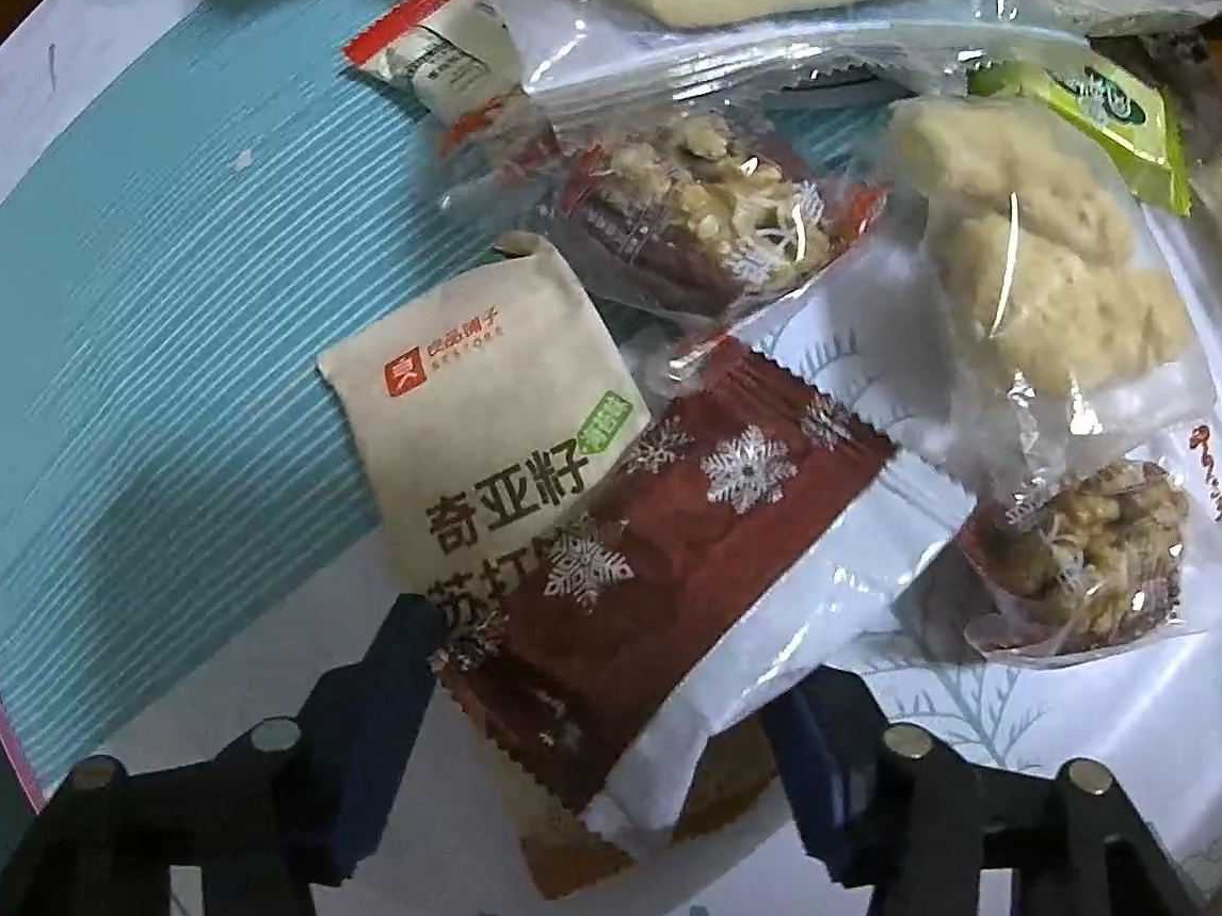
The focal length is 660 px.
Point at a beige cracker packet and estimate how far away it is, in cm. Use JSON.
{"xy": [489, 399], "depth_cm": 12.6}
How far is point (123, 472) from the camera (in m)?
0.152
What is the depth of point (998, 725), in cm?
11.4
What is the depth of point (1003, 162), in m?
0.104
